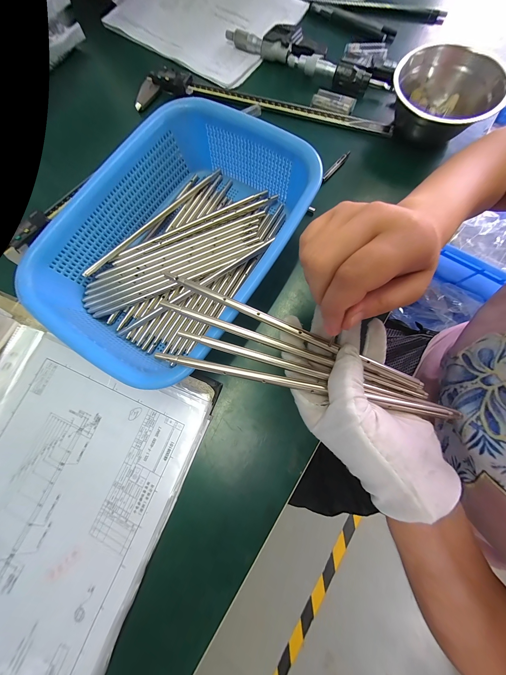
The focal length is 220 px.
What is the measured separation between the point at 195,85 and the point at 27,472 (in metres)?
0.55

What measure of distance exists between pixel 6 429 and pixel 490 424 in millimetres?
452

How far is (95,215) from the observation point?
0.24 meters

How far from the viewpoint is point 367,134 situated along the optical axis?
30.5 centimetres

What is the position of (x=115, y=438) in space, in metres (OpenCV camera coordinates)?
(-0.143, 0.105, 0.230)

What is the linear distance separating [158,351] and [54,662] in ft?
0.90

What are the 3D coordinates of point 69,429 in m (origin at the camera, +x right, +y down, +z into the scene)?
(-0.195, 0.098, 0.235)

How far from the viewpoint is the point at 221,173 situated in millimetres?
298

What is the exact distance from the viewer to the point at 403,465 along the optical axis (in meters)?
0.12

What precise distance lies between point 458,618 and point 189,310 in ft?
0.93

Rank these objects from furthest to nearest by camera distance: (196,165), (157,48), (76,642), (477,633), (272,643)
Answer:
(272,643)
(157,48)
(196,165)
(76,642)
(477,633)

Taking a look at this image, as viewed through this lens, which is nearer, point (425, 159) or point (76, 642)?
point (76, 642)

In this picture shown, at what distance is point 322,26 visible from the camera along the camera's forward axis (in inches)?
13.76

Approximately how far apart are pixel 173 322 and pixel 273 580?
3.806 ft

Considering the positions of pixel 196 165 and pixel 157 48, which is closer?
pixel 196 165

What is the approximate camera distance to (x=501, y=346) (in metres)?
0.17

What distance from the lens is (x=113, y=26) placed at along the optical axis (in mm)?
369

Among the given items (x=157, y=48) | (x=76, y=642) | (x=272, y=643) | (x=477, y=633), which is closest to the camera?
(x=477, y=633)

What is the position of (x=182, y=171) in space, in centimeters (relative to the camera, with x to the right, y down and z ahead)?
(-9.4, -22.2, 29.5)

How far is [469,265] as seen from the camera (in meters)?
0.51

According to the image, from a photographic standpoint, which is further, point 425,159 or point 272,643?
point 272,643

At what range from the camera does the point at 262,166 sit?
0.26m

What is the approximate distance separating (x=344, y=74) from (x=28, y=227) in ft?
1.58
